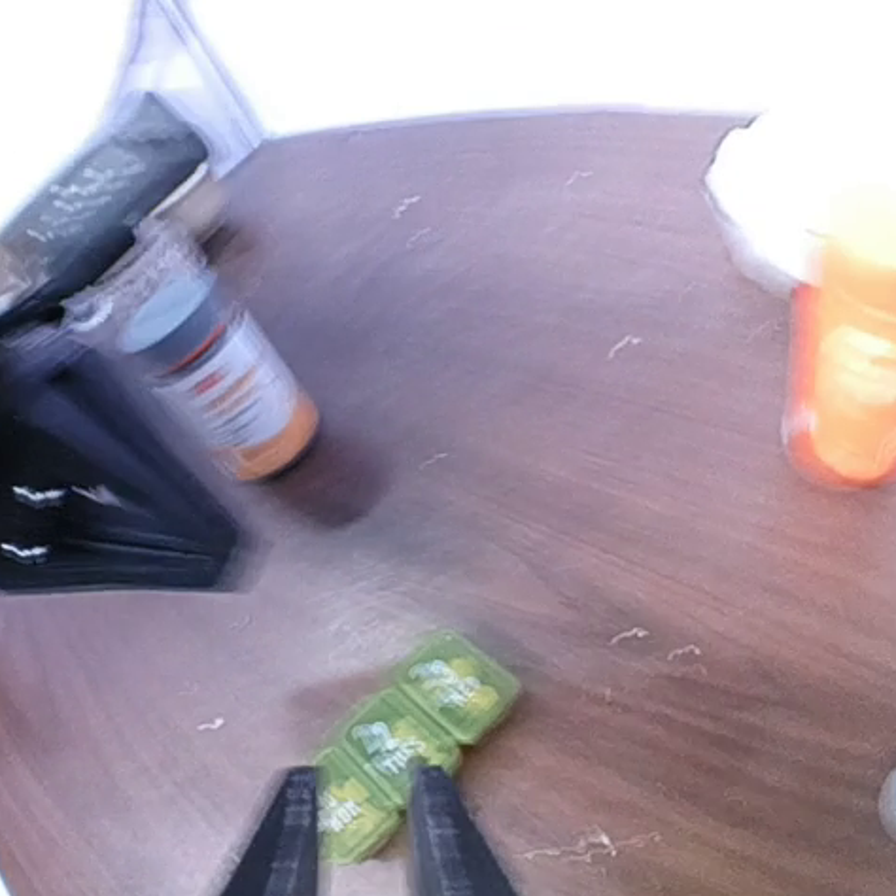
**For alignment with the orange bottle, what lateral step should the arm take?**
15.4 centimetres right

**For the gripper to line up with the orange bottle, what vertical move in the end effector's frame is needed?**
6.0 centimetres up

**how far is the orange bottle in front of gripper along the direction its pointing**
8.9 centimetres

